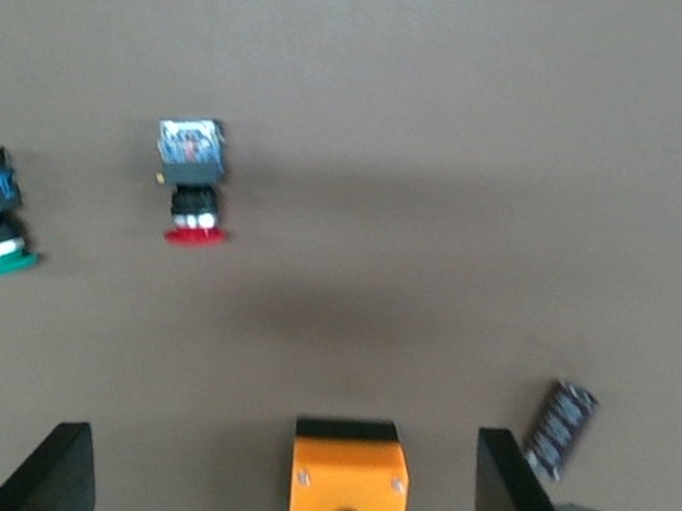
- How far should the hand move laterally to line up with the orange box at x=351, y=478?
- 2.3 cm to the right, approximately.
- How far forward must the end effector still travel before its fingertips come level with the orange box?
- About 22.9 cm, forward only.
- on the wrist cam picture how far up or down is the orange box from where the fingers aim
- About 13.8 cm down.
